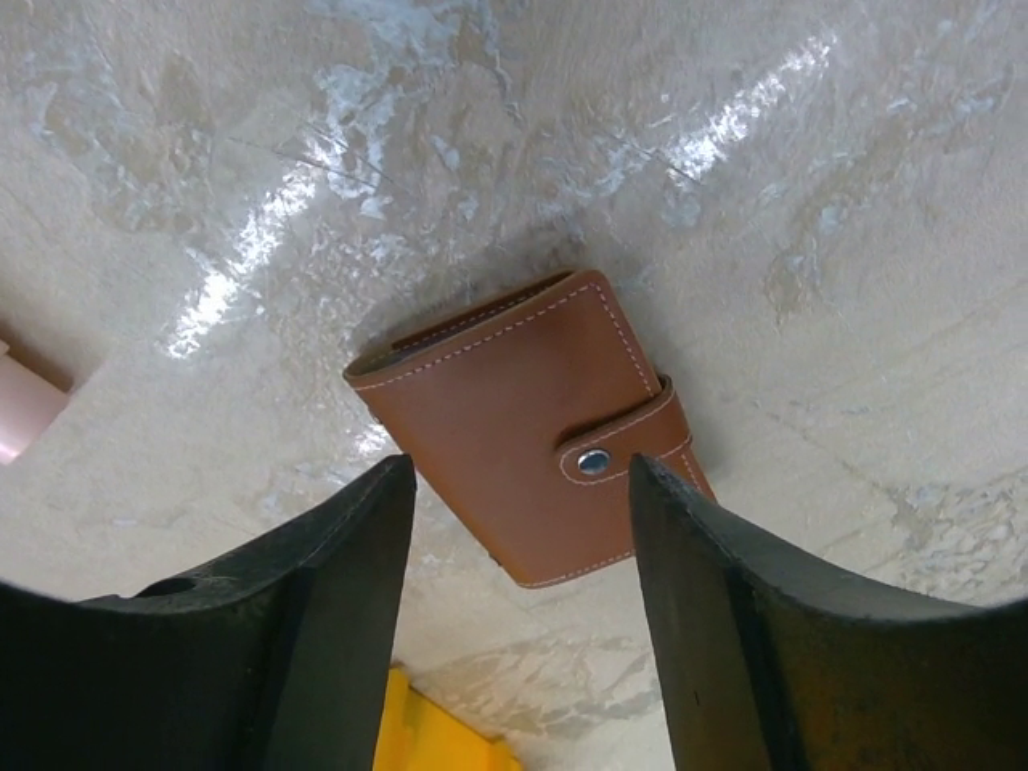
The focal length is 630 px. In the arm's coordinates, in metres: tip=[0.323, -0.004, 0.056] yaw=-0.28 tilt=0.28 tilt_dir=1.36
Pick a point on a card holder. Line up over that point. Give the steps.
Card holder: at (522, 400)
Going straight down, the gripper lands at: (524, 400)
Error right in the picture ≈ 0.000 m
Error up in the picture ≈ -0.001 m
Picture right, in the arm's axes = (cos(yaw), sin(yaw)) = (cos(-0.28), sin(-0.28)) = (0.961, -0.276)
Picture up, in the arm's axes = (-sin(yaw), cos(yaw)) = (0.276, 0.961)
Move = error right × picture right + error up × picture up = 0.000 × (0.961, -0.276) + (-0.001) × (0.276, 0.961) = (0.000, -0.001) m
Goal = tip + move = (0.323, -0.004) + (0.000, -0.001) = (0.323, -0.005) m
Length of the move = √(0.000² + (-0.001)²) = 0.001 m
Lined up to begin with (within 0.02 m)? 0.001 < 0.02, so yes
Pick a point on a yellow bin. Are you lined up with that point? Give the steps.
Yellow bin: at (423, 738)
Going straight down, the gripper lands at: (524, 400)
Error right in the picture ≈ -0.048 m
Error up in the picture ≈ -0.196 m
Picture right, in the arm's axes = (cos(yaw), sin(yaw)) = (cos(-0.28), sin(-0.28)) = (0.961, -0.276)
Picture up, in the arm's axes = (-sin(yaw), cos(yaw)) = (0.276, 0.961)
Move = error right × picture right + error up × picture up = -0.048 × (0.961, -0.276) + (-0.196) × (0.276, 0.961) = (-0.100, -0.175) m
Goal = tip + move = (0.323, -0.004) + (-0.100, -0.175) = (0.223, -0.179) m
Length of the move = √((-0.100)² + (-0.175)²) = 0.202 m
Lined up (within 0.02 m)? 0.202 ≥ 0.02, so no
